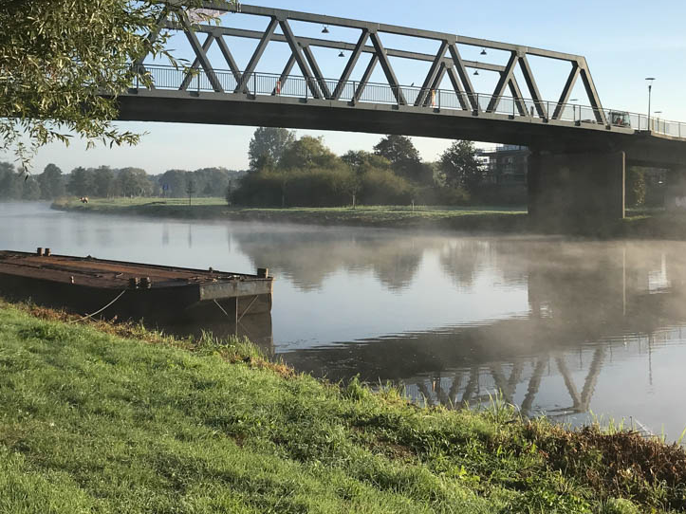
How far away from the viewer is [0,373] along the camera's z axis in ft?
35.7

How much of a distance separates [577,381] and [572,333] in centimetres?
558

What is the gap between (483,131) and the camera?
48.5m

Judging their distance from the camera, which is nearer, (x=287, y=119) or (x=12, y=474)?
(x=12, y=474)

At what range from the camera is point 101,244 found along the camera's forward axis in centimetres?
5958

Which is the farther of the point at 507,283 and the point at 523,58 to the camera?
the point at 523,58

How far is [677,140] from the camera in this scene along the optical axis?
181 feet

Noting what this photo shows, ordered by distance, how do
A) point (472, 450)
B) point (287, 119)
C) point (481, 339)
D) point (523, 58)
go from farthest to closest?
1. point (523, 58)
2. point (287, 119)
3. point (481, 339)
4. point (472, 450)

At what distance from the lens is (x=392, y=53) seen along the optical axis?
4391 centimetres

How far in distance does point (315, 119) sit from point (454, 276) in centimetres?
1191

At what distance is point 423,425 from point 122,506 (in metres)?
4.53

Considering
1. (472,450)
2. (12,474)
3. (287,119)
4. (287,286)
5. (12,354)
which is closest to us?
(12,474)

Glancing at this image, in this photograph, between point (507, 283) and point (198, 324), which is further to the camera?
point (507, 283)

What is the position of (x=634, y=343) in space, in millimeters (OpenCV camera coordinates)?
(7000, 2080, 19236)

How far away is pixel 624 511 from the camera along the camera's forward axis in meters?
7.31

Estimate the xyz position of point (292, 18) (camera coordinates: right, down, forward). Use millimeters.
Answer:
(-2494, -11923, 40030)

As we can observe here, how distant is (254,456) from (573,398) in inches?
311

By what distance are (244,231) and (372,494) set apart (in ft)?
233

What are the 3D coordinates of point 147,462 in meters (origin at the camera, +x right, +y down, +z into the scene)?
(-1.70, 1.79, 7.44)

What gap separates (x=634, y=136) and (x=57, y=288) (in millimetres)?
41193

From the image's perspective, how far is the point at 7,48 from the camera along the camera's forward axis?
815 centimetres

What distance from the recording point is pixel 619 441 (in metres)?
9.42

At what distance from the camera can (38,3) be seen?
8153mm
